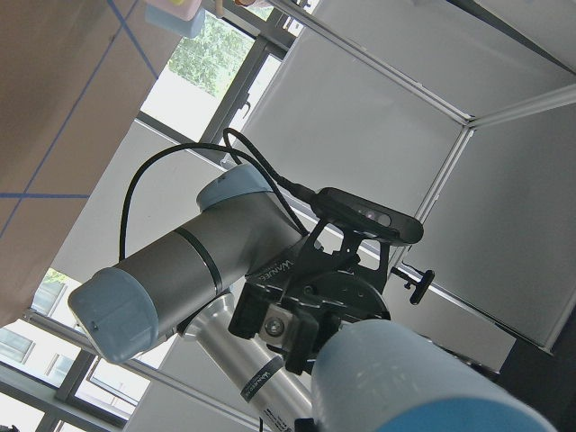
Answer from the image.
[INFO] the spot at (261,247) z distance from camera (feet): 1.3
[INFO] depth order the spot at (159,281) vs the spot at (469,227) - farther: spot at (469,227)
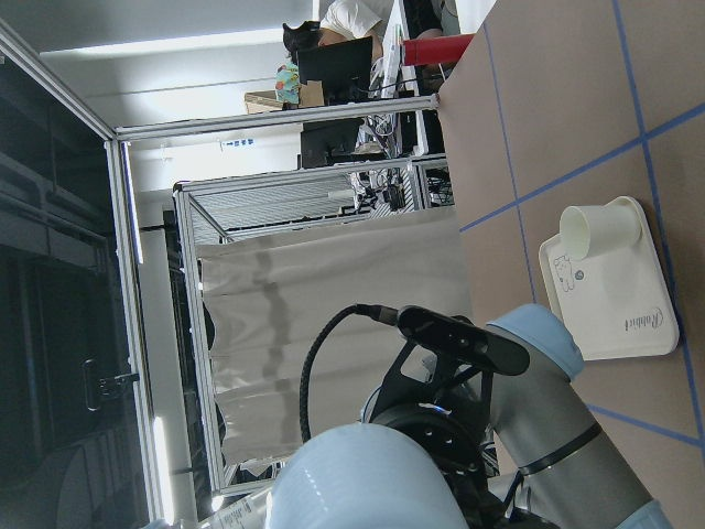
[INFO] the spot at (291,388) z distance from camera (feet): 6.4
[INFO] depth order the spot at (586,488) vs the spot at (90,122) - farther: spot at (90,122)
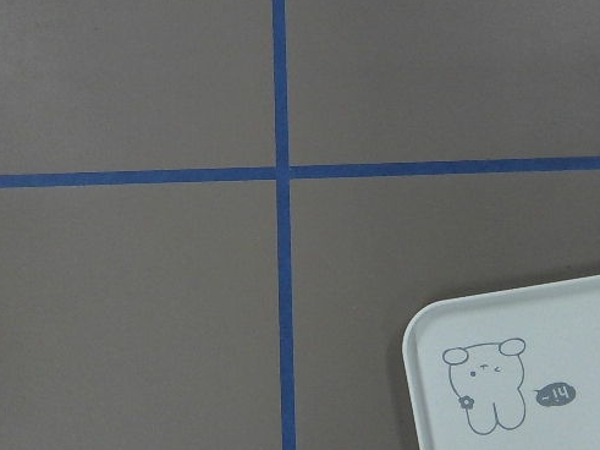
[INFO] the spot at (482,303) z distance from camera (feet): 1.3
